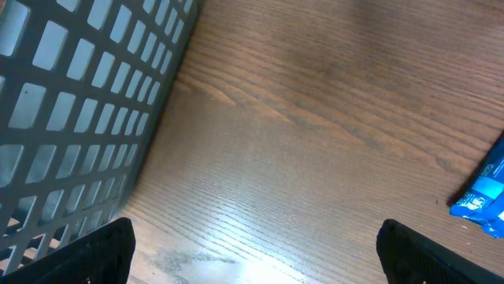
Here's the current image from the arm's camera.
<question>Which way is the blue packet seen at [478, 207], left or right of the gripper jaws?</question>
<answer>right</answer>
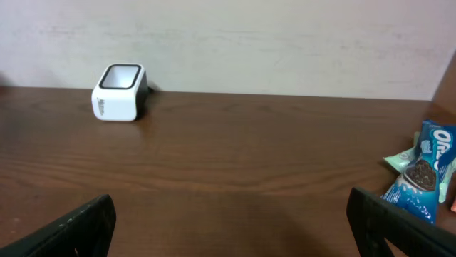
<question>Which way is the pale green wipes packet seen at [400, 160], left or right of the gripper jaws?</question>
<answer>right</answer>
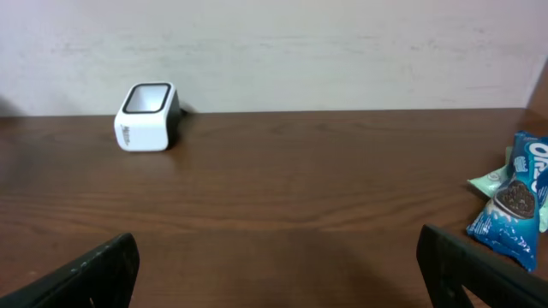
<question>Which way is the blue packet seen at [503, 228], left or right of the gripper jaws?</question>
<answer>right</answer>
